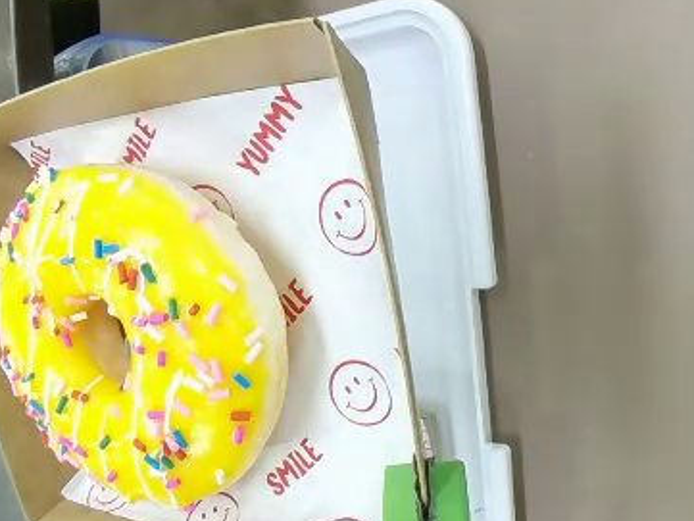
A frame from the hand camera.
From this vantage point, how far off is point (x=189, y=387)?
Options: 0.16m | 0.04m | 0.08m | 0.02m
0.16m
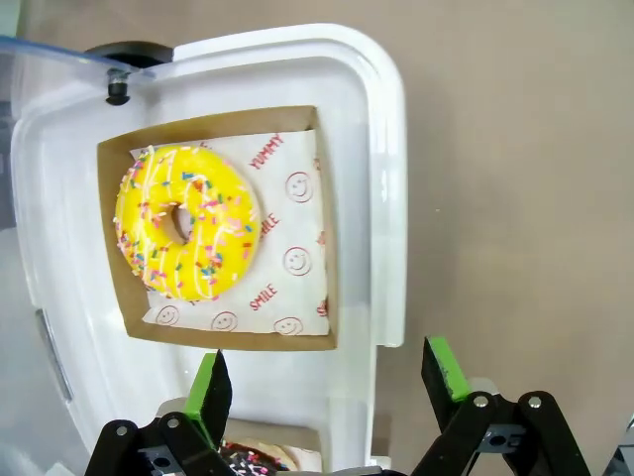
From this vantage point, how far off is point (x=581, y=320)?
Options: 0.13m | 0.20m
0.20m
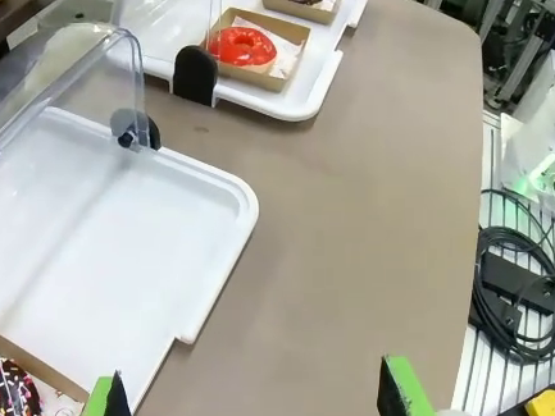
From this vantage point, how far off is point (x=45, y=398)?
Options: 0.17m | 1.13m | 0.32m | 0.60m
0.32m
